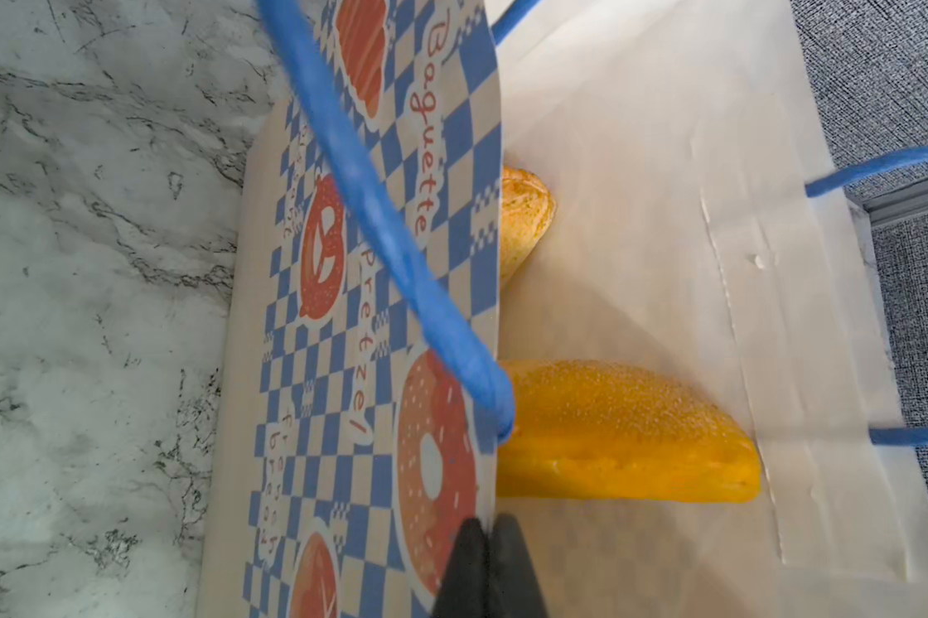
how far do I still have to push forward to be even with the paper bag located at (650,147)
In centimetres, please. around 16.6 cm
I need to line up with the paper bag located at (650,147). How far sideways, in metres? right by 0.078 m
